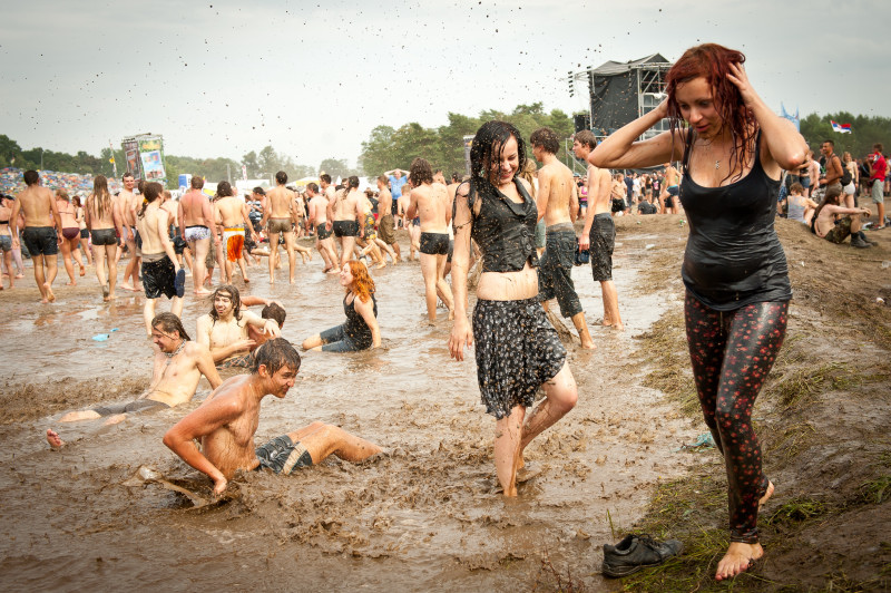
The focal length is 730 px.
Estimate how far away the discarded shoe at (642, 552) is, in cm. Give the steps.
Edges: (601, 570), (682, 543)
Actual span across the view ≈ 35.3 cm
Apparent span = √((682 − 601)² + (570 − 543)²) = 85 px
Distance from the camera = focal length × actual span ÷ apparent span = 730 × 35.3 ÷ 85 = 303.2 cm
